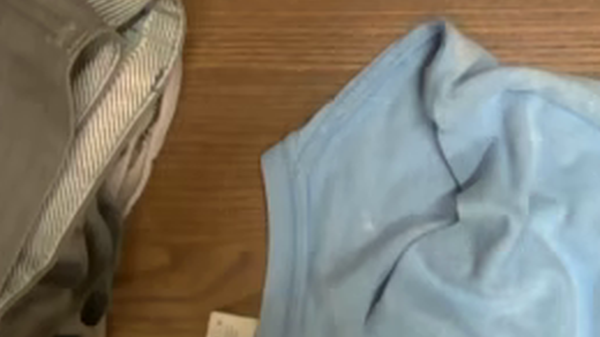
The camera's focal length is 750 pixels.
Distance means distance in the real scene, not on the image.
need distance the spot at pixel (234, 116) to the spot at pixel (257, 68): Somewhere around 0.027 m.
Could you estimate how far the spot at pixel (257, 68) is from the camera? The camera is 0.377 m from the spot at pixel (257, 68).
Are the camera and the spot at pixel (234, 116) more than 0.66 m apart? No.
